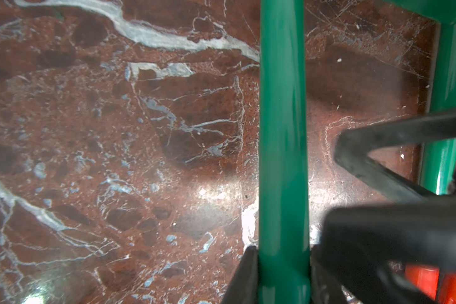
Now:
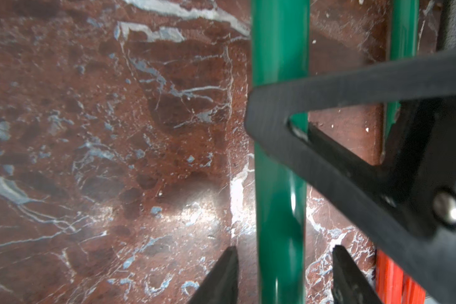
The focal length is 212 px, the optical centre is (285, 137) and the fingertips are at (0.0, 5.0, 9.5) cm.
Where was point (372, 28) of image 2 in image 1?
[417, 35]
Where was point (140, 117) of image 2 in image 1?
[153, 154]
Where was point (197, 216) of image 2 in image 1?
[210, 244]
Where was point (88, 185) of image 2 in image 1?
[111, 215]
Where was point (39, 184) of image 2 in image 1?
[72, 215]
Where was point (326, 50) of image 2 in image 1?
[354, 68]
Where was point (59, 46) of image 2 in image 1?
[78, 92]
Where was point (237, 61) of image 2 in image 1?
[249, 90]
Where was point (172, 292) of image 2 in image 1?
out of view
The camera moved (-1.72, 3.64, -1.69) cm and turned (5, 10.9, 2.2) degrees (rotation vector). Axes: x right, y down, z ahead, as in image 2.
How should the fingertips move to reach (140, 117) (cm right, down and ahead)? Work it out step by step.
In image 1: (153, 154)
Lens distortion: small
Corrected for the turn = (153, 154) rotated by (-5, -10.9, -2.2) degrees = (88, 184)
Parallax in y = 184 − 117 = 67 px
Pixels from centre = 184 − 137 = 47 px
Depth = (focal length × move down − pixels from centre × move ahead) ÷ parallax = (212 × 3.64 − 47 × (-1.69)) ÷ 67 = (771.68 − (-79.43)) ÷ 67 = 851.11 ÷ 67 = 12.7 cm
Right of the camera = (x − centre x) × depth ÷ focal length = (140 − 285) × 12.7 ÷ 212 = -8.7 cm
Down from the camera = (y − centre y) × depth ÷ focal length = (117 − 137) × 12.7 ÷ 212 = -1.2 cm
From the fingertips = (right, down, depth) − fingertips = (-8.7, -1.2, 12.7) − (0.0, 5.0, 9.5) = (-8.7, -6.2, 3.2) cm
Would closing now pinch that exact spot? no
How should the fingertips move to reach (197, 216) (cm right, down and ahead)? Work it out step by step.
In image 1: (210, 244)
Lens distortion: small
Corrected for the turn = (210, 244) rotated by (-5, -10.9, -2.2) degrees = (160, 284)
Parallax in y = 284 − 216 = 68 px
Pixels from centre = 284 − 137 = 147 px
Depth = (focal length × move down − pixels from centre × move ahead) ÷ parallax = (212 × 3.64 − 147 × (-1.69)) ÷ 68 = (771.68 − (-248.43)) ÷ 68 = 1020.11 ÷ 68 = 15.0 cm
Right of the camera ≈ -6.2 cm
Down from the camera ≈ 5.2 cm
From the fingertips = (right, down, depth) − fingertips = (-6.2, 5.2, 15.0) − (0.0, 5.0, 9.5) = (-6.2, 0.2, 5.5) cm
Would closing now pinch that exact spot? no
